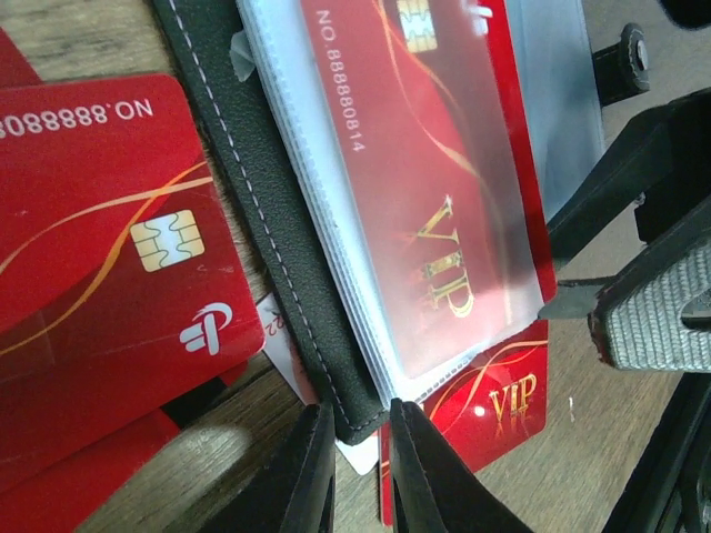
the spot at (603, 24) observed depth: 0.184 m
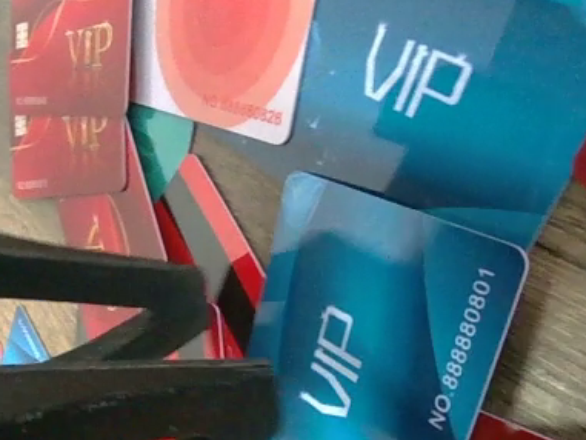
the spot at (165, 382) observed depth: 0.089 m
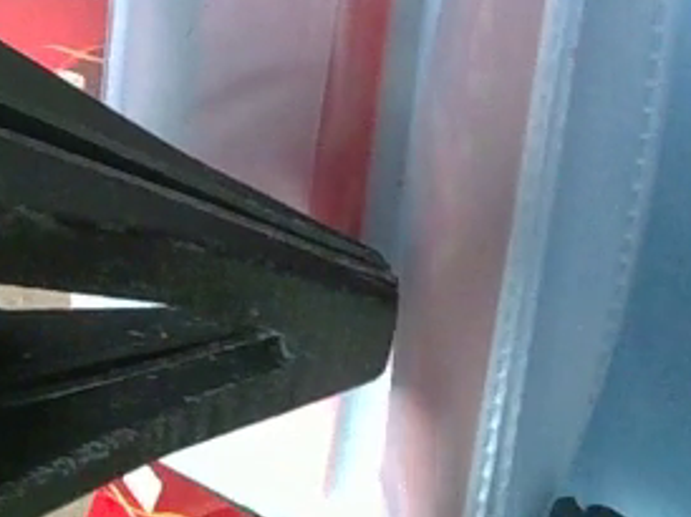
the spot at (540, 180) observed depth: 0.094 m
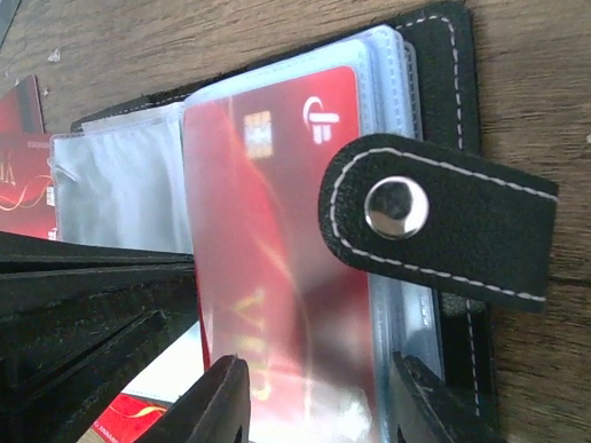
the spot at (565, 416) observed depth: 0.085 m
